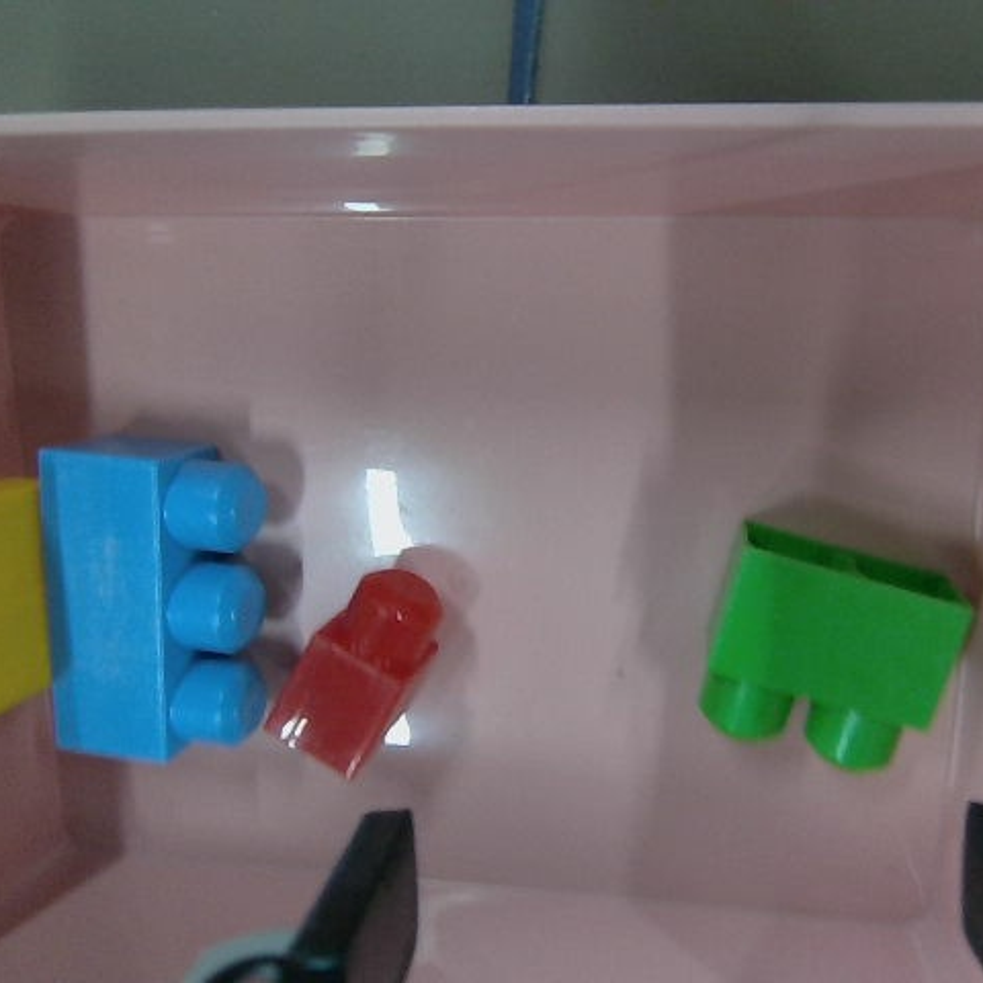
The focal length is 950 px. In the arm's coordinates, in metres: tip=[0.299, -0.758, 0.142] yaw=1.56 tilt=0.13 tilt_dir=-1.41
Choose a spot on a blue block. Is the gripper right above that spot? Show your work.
Blue block: at (144, 517)
Spot straight below the gripper: (706, 651)
Error right in the picture ≈ -0.158 m
Error up in the picture ≈ 0.038 m
Picture right, in the arm's axes = (cos(yaw), sin(yaw)) = (cos(1.56), sin(1.56)) = (0.011, 1.000)
Picture up, in the arm's axes = (-sin(yaw), cos(yaw)) = (-1.000, 0.011)
Move = error right × picture right + error up × picture up = -0.158 × (0.011, 1.000) + 0.038 × (-1.000, 0.011) = (-0.040, -0.158) m
New position = tip + move = (0.299, -0.758) + (-0.040, -0.158) = (0.259, -0.916) m
Length of the move = √((-0.040)² + (-0.158)²) = 0.163 m
Lined up (within 0.02 m)? 0.163 ≥ 0.02, so no
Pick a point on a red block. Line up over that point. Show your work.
Red block: at (361, 666)
Spot straight below the gripper: (706, 651)
Error right in the picture ≈ -0.100 m
Error up in the picture ≈ -0.007 m
Picture right, in the arm's axes = (cos(yaw), sin(yaw)) = (cos(1.56), sin(1.56)) = (0.011, 1.000)
Picture up, in the arm's axes = (-sin(yaw), cos(yaw)) = (-1.000, 0.011)
Move = error right × picture right + error up × picture up = -0.100 × (0.011, 1.000) + (-0.007) × (-1.000, 0.011) = (0.006, -0.100) m
New position = tip + move = (0.299, -0.758) + (0.006, -0.100) = (0.305, -0.858) m
Length of the move = √(0.006² + (-0.100)²) = 0.100 m
Lined up before moving (within 0.02 m)? 0.100 ≥ 0.02, so no
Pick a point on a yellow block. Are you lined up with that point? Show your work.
Yellow block: at (3, 639)
Spot straight below the gripper: (706, 651)
Error right in the picture ≈ -0.199 m
Error up in the picture ≈ 0.005 m
Picture right, in the arm's axes = (cos(yaw), sin(yaw)) = (cos(1.56), sin(1.56)) = (0.011, 1.000)
Picture up, in the arm's axes = (-sin(yaw), cos(yaw)) = (-1.000, 0.011)
Move = error right × picture right + error up × picture up = -0.199 × (0.011, 1.000) + 0.005 × (-1.000, 0.011) = (-0.007, -0.199) m
New position = tip + move = (0.299, -0.758) + (-0.007, -0.199) = (0.292, -0.957) m
Length of the move = √((-0.007)² + (-0.199)²) = 0.199 m
Lined up (within 0.02 m)? 0.199 ≥ 0.02, so no
